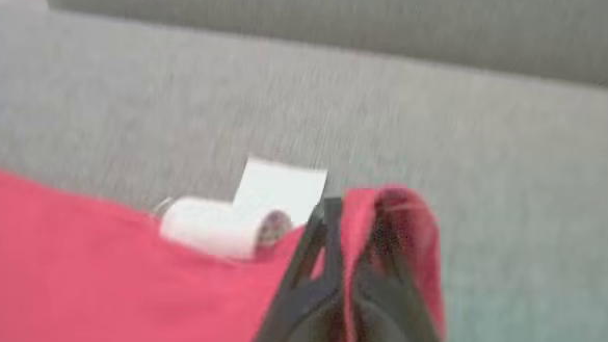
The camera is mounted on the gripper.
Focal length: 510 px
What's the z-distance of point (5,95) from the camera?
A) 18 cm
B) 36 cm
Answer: A)
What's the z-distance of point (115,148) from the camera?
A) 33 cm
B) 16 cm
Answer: B)
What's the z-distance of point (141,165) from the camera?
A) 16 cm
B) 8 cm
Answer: A)
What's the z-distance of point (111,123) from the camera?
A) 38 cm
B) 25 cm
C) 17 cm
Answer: C)
